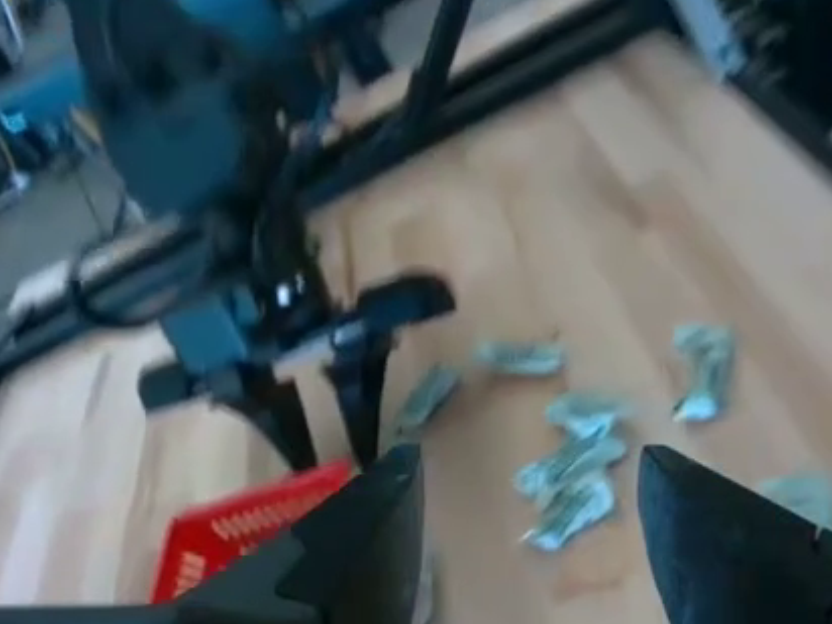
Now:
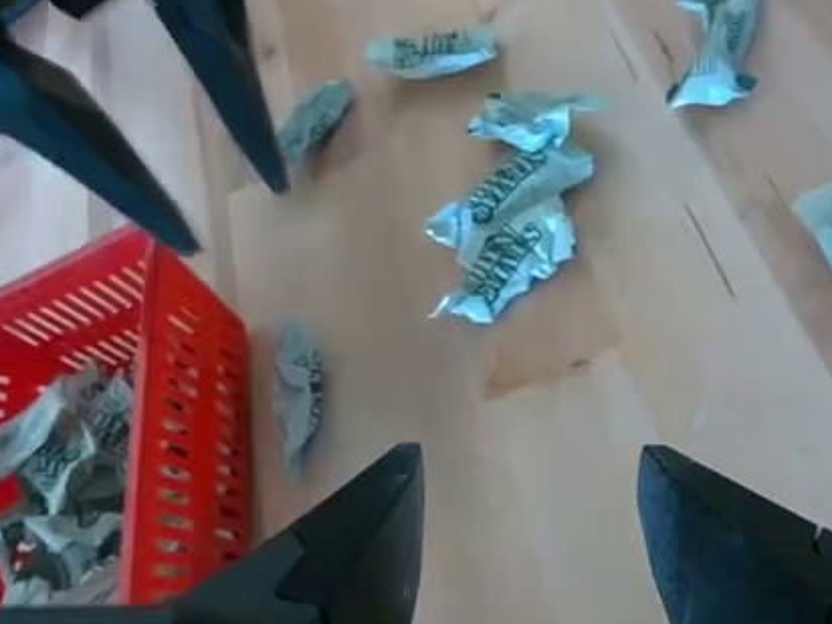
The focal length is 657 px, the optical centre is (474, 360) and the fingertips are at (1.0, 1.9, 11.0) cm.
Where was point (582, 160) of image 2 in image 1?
[619, 444]
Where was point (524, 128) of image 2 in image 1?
[582, 421]
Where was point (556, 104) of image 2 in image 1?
[603, 407]
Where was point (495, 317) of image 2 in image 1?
[560, 546]
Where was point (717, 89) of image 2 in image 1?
[704, 410]
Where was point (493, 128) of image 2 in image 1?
[560, 417]
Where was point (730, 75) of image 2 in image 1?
[712, 402]
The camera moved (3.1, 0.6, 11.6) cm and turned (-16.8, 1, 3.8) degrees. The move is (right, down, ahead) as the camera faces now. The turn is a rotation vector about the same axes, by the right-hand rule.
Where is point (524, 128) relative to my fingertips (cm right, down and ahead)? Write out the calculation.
Same point in image 1: (582, 421)
Lens distortion: small
With the camera's turn undone = (582, 421) rotated by (16.8, -1, -3.8) degrees = (569, 220)
Parallax in y = 220 − 128 = 92 px
Pixels from centre = 220 − 360 = -140 px
Depth = (focal length × move down − pixels from centre × move ahead) / parallax = (657 × 0.6 − (-140) × 11.6) / 92 = (394.2 − (-1624)) / 92 = 2018.2 / 92 = 21.9 cm
Right of the camera = (x − centre x) × depth / focal length = (524 − 474) × 21.9 / 657 = 1.7 cm
Down from the camera = (y − centre y) × depth / focal length = (128 − 360) × 21.9 / 657 = -7.7 cm
From the fingertips = (right, down, depth) − fingertips = (1.7, -7.7, 21.9) − (1.0, 1.9, 11.0) = (0.7, -9.6, 10.9) cm
If I closed now, would that point be between the fingertips? no
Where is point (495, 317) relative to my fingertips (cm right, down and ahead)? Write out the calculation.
Same point in image 1: (560, 546)
Lens distortion: small
With the camera's turn undone = (560, 546) rotated by (16.8, -1, -3.8) degrees = (551, 343)
Parallax in x = 551 − 495 = 56 px
Pixels from centre = 551 − 474 = 77 px
Depth = (focal length × move right − pixels from centre × move ahead) / parallax = (657 × 3.1 − 77 × 11.6) / 56 = (2036.7 − 893.2) / 56 = 1143.5 / 56 = 20.4 cm
Right of the camera = (x − centre x) × depth / focal length = (495 − 474) × 20.4 / 657 = 0.7 cm
Down from the camera = (y − centre y) × depth / focal length = (317 − 360) × 20.4 / 657 = -1.3 cm
From the fingertips = (right, down, depth) − fingertips = (0.7, -1.3, 20.4) − (1.0, 1.9, 11.0) = (-0.3, -3.2, 9.4) cm
If I closed now, would that point be between the fingertips? no
